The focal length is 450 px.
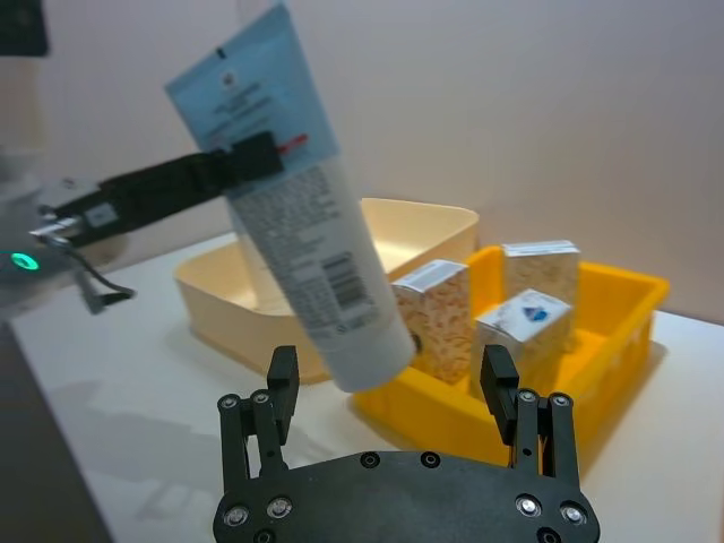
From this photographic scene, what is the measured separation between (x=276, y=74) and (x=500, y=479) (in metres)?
0.17

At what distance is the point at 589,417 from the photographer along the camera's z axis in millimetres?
312

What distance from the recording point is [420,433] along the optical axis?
0.32 meters

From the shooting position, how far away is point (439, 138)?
596mm

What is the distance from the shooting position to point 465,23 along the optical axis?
0.51 m

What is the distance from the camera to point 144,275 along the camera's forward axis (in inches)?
28.93

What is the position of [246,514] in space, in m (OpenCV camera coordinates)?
(-0.030, 0.061, 0.110)

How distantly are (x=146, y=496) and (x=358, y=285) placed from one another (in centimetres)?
24.7

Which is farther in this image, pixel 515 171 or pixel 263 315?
pixel 515 171

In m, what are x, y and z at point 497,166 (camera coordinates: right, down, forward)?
(0.165, -0.130, 0.551)

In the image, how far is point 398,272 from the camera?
1.470 feet

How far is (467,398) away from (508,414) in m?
0.13

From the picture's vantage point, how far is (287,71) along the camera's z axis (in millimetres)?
185

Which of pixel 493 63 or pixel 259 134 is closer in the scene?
pixel 259 134

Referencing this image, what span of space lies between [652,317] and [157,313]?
57.0cm

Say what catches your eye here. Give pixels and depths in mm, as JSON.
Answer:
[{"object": "tube", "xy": [307, 242], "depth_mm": 205}]

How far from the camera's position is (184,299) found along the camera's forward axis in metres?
0.51

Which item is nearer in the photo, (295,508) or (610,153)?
(295,508)
